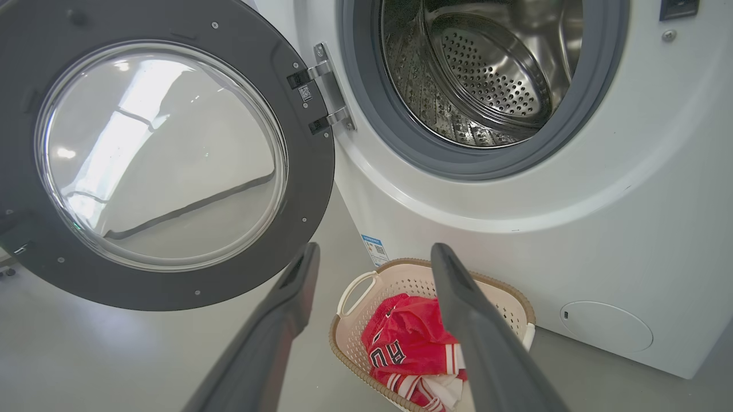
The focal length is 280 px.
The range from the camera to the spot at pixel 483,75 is 54.0 centimetres.
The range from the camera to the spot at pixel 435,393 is 41.5 centimetres.
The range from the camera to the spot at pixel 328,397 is 50.3 centimetres.
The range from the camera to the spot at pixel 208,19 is 33.0 centimetres.
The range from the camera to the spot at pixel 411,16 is 50.5 centimetres.
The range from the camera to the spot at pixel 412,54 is 52.7 centimetres.
